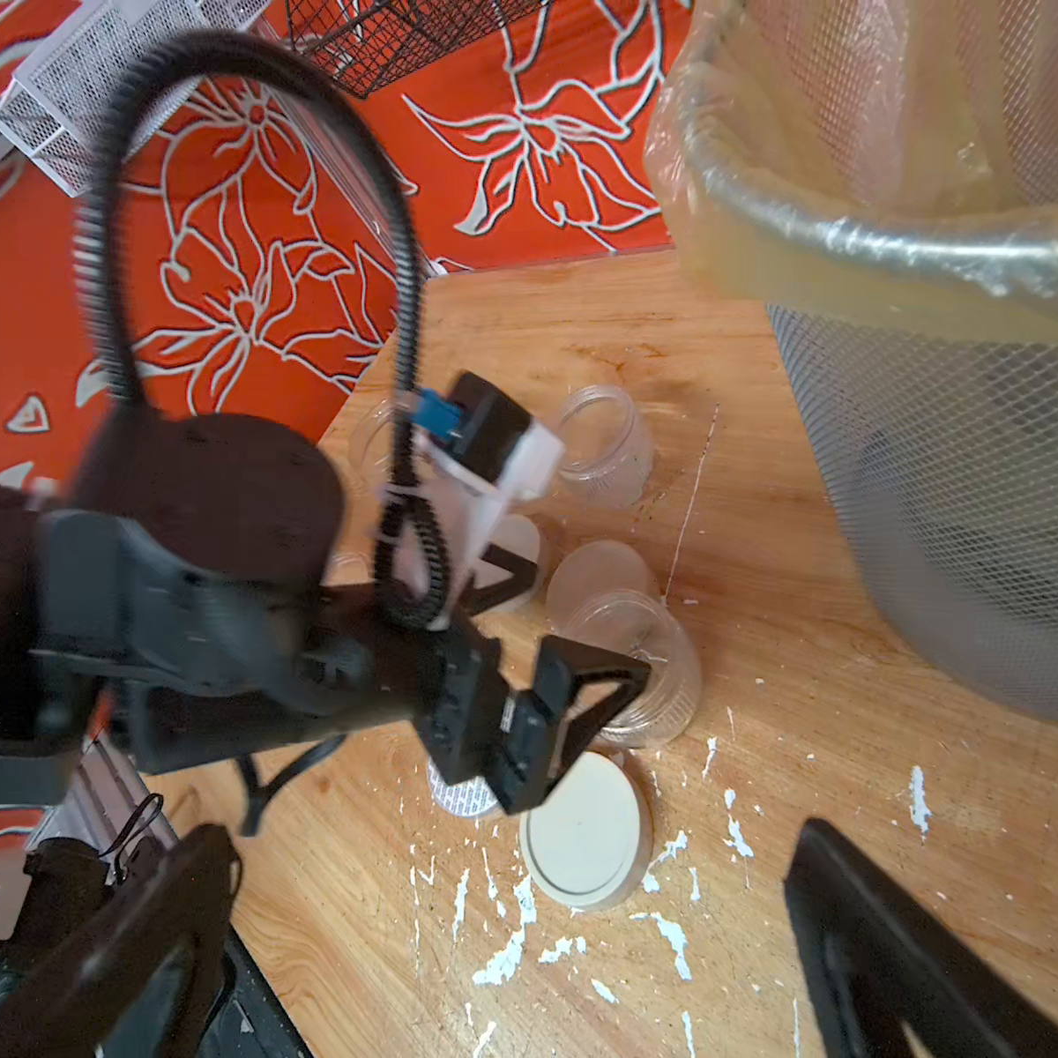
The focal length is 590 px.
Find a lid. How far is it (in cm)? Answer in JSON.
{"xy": [585, 839], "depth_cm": 36.1}
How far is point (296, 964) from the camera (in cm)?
42.4
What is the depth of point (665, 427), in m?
0.514
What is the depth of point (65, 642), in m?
0.176
